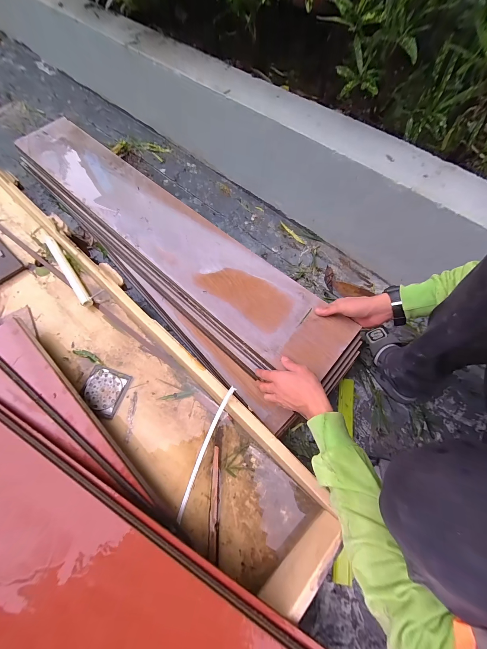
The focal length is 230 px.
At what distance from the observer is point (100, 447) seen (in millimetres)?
439

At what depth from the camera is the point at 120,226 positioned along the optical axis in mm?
619

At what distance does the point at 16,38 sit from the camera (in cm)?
129.6

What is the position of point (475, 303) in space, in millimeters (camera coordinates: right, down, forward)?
(280, -26, 273)

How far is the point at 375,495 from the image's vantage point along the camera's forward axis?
0.27m

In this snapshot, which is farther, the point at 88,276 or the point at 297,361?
the point at 88,276

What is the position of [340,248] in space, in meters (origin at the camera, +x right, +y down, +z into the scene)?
(0.303, -0.236, 0.705)

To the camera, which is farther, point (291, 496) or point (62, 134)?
point (62, 134)

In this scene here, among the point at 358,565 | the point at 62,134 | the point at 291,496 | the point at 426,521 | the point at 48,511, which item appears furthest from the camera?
the point at 62,134

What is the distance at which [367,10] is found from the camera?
423 mm

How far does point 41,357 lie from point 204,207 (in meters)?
0.67

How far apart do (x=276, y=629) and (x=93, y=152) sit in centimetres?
120.5

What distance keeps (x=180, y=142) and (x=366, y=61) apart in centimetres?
66.8

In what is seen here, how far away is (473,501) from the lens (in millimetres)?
167

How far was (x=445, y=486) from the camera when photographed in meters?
0.18

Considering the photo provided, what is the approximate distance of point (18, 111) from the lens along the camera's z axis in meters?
1.06

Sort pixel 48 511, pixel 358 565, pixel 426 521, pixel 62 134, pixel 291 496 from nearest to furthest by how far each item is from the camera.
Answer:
pixel 426 521
pixel 358 565
pixel 48 511
pixel 291 496
pixel 62 134

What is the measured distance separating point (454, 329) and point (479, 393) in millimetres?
394

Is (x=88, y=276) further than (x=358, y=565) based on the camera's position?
Yes

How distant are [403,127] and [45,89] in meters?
1.65

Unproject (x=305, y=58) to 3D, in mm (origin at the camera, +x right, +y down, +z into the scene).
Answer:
(256, -1108, 943)

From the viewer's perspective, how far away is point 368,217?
591mm

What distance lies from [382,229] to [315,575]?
28.18 inches
